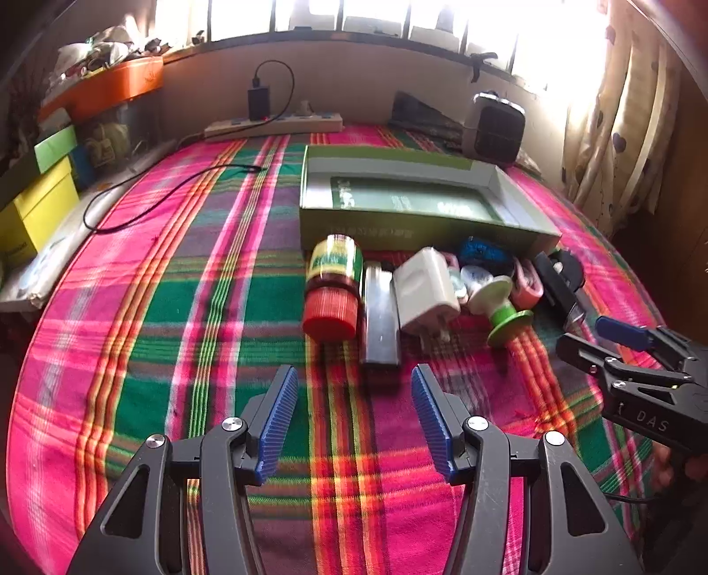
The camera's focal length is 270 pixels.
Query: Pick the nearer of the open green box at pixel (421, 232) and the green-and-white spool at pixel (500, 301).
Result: the green-and-white spool
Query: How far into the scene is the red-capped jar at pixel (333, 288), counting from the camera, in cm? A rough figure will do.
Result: 14 centimeters
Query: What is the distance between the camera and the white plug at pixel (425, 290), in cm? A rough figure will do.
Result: 14 centimeters
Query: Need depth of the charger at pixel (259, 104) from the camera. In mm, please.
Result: 374 millimeters
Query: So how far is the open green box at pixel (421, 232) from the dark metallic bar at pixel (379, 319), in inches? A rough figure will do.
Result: 3 inches
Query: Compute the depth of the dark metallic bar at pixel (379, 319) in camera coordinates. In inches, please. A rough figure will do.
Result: 6 inches
